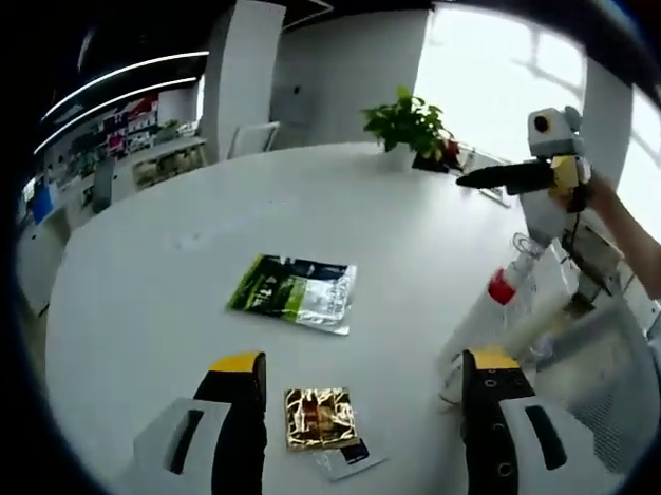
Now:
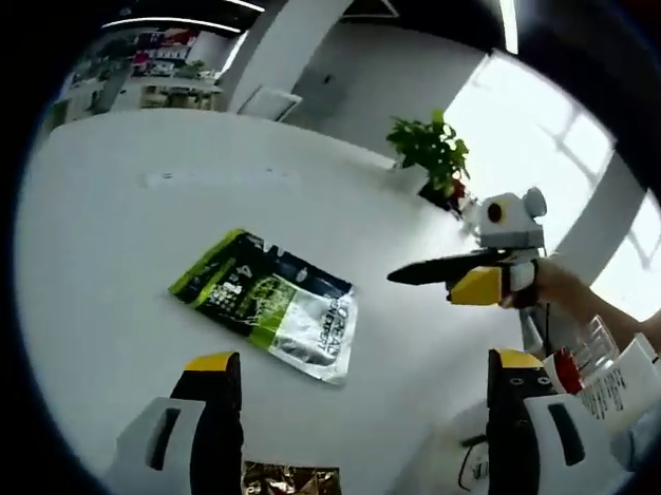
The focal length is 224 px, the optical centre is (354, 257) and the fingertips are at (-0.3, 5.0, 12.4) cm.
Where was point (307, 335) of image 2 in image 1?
[319, 307]
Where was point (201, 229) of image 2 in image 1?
[235, 263]
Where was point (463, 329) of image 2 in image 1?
[455, 269]
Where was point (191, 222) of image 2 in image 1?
[227, 261]
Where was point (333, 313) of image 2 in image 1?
[335, 289]
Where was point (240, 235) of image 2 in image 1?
[263, 259]
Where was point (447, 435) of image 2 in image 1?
[440, 359]
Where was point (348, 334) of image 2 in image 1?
[348, 300]
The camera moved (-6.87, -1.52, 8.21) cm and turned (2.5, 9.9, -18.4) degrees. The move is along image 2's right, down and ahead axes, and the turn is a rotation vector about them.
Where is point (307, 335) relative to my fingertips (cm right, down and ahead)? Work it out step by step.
Same point in image 1: (319, 307)
Lens distortion: small
With the camera's turn undone = (319, 307) rotated by (-2.5, -9.9, 18.4) degrees = (261, 299)
Parallax in x = 261 − 307 = -46 px
Pixels from centre = 261 − 354 = -93 px
Depth = (focal length × move right − pixels from centre × move ahead) / parallax = (224 × (-6.87) − (-93) × 8.21) / (-46) = (-1538.88 − (-763.53)) / (-46) = -775.35 / (-46) = 16.9 cm
Right of the camera ≈ -3.8 cm
Down from the camera ≈ 6.2 cm
Offset = (right, down, depth) − fingertips = (-3.8, 6.2, 16.9) − (-0.3, 5.0, 12.4) = (-3.5, 1.2, 4.5) cm
Between the fingers? no
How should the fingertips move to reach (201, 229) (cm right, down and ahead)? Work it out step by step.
Same point in image 1: (235, 263)
Lens distortion: too large to triangulate
Depth by eye ≈ 19.3 cm
Right of the camera ≈ -16.1 cm
Down from the camera ≈ -3.0 cm
Offset = (right, down, depth) − fingertips = (-16.1, -3.0, 19.3) − (-0.3, 5.0, 12.4) = (-15.8, -8.0, 6.9) cm
Between the fingers? no
